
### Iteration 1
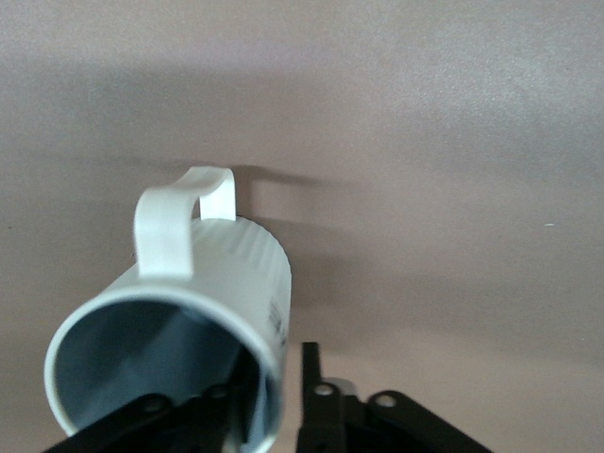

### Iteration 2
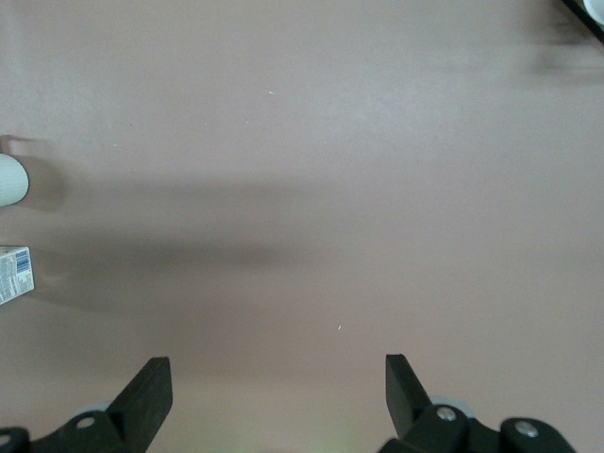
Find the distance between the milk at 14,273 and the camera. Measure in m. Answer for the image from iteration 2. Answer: 0.551 m
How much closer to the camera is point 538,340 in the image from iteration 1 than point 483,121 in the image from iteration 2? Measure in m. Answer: 0.283 m
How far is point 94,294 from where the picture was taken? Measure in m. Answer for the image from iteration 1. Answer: 0.234 m
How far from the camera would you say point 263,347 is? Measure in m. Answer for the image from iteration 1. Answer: 0.124 m
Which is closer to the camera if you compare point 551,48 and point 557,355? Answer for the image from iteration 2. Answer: point 551,48
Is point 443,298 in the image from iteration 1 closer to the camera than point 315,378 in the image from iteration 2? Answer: yes
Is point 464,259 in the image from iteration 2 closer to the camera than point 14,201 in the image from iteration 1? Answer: no
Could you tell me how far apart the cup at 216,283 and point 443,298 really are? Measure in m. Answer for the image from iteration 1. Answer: 0.146 m
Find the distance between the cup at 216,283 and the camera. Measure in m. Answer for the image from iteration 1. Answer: 0.134 m
